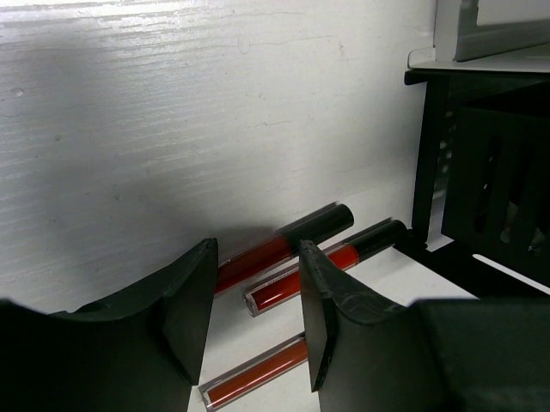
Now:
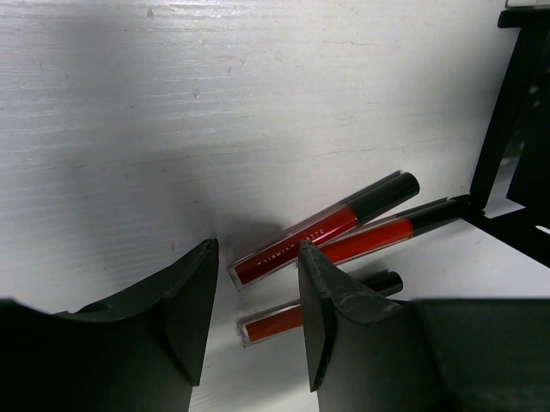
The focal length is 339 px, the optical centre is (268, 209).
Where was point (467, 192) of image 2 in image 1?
[409, 225]
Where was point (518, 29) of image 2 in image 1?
[425, 83]
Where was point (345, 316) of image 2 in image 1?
on the gripper
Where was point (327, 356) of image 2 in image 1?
on the gripper
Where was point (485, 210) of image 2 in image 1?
[427, 243]
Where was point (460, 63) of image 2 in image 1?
[376, 118]
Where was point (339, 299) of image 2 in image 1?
on the gripper
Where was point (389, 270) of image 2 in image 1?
hidden
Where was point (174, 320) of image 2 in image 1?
on the gripper
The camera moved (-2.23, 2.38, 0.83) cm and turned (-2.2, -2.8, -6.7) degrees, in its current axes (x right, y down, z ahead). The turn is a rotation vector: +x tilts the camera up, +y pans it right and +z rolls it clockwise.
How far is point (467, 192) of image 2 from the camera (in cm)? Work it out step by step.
Same point in image 1: (409, 225)
Lens distortion: small
Without the rotation = (409, 225) rotated by (2.2, 2.8, 6.7) degrees = (426, 230)
Parallax in x = 426 - 467 = -41 px
Pixels from centre = 426 - 268 = 158 px
Depth = (focal length × move right - pixels from centre × move ahead) / parallax = (339 × (-2.23) - 158 × 0.83) / (-41) = (-755.97 - 131.14) / (-41) = -887.11 / (-41) = 21.6 cm
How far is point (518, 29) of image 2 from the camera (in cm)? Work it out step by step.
Same point in image 1: (425, 83)
Lens distortion: small
Without the rotation = (425, 83) rotated by (2.2, 2.8, 6.7) degrees = (463, 86)
Parallax in y = 86 - 29 = 57 px
Pixels from centre = 86 - 209 = -123 px
Depth = (focal length × move down - pixels from centre × move ahead) / parallax = (339 × 2.38 - (-123) × 0.83) / 57 = (806.82 - (-102.09)) / 57 = 908.91 / 57 = 15.9 cm
